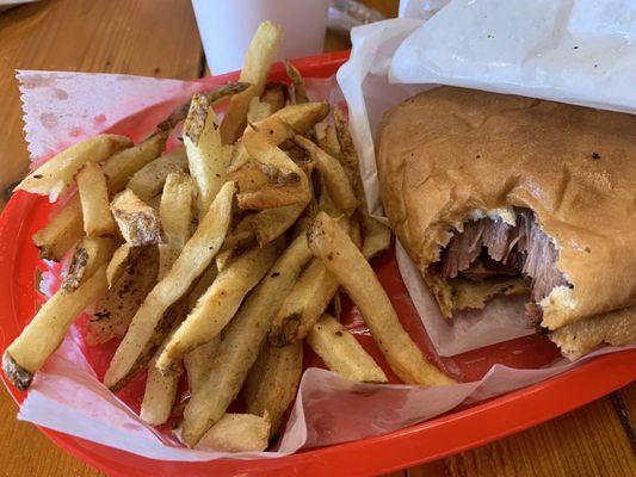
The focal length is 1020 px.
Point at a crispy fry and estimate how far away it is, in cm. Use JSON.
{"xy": [244, 344], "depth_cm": 36.7}
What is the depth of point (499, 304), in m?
0.417
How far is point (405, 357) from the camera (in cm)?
37.1
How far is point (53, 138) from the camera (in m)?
0.453
